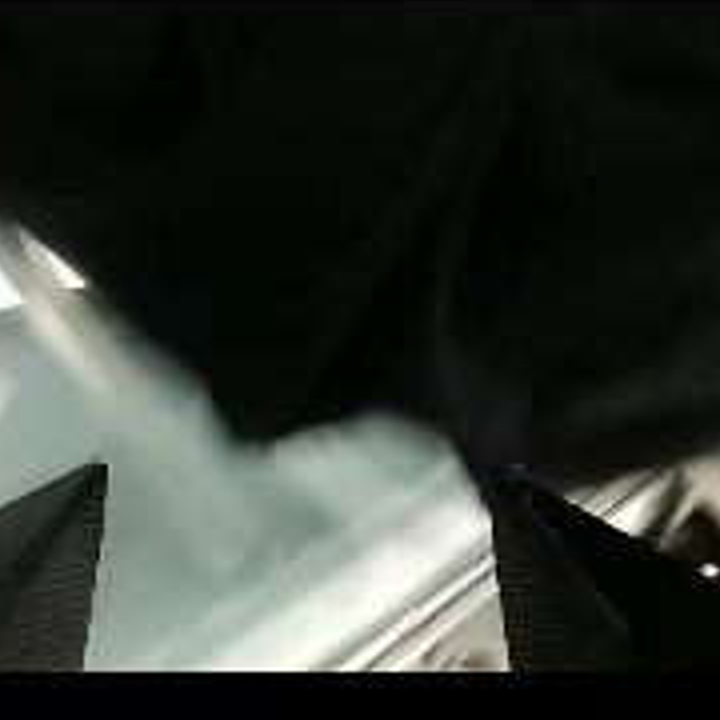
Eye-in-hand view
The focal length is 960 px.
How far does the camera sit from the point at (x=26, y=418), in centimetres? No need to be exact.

18 centimetres

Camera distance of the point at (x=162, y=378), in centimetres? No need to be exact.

20 centimetres

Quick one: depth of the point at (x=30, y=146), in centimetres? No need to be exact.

15 centimetres

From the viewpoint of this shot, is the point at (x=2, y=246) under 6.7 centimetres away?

no

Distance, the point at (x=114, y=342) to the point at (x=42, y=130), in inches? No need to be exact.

2 inches

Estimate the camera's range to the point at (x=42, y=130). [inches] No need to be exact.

6 inches

